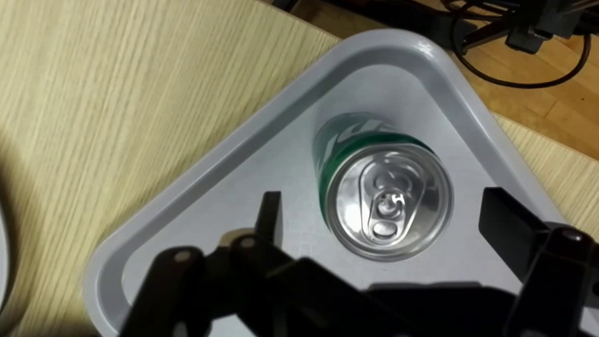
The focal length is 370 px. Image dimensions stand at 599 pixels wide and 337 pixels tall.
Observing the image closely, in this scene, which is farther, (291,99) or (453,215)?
(453,215)

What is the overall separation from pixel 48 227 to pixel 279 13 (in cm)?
22.1

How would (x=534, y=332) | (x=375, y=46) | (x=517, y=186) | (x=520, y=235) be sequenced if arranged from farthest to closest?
(x=517, y=186) → (x=375, y=46) → (x=520, y=235) → (x=534, y=332)

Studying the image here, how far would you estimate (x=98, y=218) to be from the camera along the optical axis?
0.270 meters

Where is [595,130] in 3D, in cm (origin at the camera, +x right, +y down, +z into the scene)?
(78.8, -10.0, 95.5)

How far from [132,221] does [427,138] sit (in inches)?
8.15

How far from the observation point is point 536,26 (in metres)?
0.223

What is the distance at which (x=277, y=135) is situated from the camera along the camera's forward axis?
0.252 metres

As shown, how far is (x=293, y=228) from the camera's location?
0.878ft

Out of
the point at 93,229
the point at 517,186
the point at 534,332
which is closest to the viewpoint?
the point at 534,332

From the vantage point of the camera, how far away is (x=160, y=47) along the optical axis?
0.242 meters

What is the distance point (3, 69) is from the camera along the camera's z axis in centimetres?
24.6

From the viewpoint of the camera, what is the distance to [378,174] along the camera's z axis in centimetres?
15.1

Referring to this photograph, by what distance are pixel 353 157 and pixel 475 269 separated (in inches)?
7.19

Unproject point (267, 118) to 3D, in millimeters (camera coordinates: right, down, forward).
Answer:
(-21, -32, 236)

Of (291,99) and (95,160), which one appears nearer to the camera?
(291,99)

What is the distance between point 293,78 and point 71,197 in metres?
0.177

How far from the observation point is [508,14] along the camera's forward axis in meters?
0.270

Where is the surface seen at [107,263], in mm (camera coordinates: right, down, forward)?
(-133, 66, 262)

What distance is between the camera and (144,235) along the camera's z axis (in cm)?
26.2

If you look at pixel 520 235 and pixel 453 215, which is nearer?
pixel 520 235

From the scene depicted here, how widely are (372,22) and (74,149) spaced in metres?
0.771

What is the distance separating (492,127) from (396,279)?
0.421 feet
